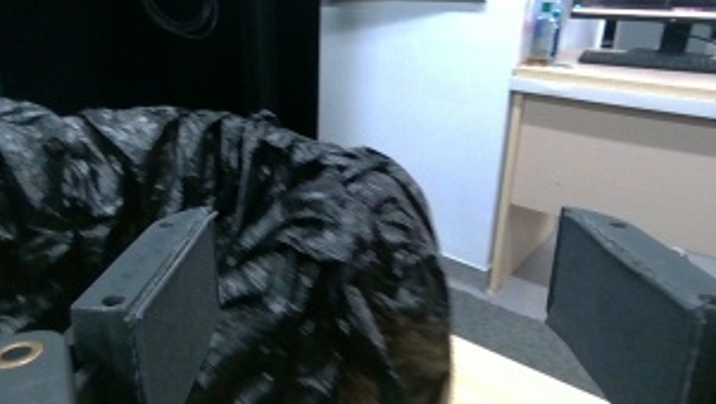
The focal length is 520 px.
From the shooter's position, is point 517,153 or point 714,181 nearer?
point 714,181

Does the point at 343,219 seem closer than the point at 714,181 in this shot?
Yes

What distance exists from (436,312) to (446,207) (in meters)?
1.582

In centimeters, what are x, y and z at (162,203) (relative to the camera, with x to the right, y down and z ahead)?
(-9.0, 0.1, 23.5)

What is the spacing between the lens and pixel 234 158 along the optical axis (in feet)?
0.750

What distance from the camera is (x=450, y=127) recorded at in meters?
1.613

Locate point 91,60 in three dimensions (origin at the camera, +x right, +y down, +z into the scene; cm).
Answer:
(-69.6, -37.0, 132.5)

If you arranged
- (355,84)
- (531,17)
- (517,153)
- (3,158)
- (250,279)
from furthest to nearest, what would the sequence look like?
(355,84) → (517,153) → (531,17) → (3,158) → (250,279)

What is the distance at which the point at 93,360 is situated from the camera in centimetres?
6.5

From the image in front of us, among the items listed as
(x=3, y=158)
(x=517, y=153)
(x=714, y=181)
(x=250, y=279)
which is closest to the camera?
(x=250, y=279)

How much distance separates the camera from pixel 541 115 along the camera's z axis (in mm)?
1458

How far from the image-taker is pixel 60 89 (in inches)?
50.38

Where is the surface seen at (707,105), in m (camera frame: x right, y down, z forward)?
(0.791, -0.218, 1.191)

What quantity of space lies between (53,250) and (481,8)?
1420mm

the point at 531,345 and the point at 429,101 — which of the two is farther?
the point at 429,101

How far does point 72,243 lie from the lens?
0.223 metres

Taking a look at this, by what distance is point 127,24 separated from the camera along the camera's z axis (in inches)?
54.25

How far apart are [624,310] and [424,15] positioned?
1.583 meters

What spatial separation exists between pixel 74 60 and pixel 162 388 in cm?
145.2

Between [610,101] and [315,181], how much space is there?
133.1 centimetres

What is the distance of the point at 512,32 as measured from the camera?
55.45 inches

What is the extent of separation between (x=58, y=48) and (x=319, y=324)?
4.557 feet

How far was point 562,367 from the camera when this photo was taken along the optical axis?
4.557ft
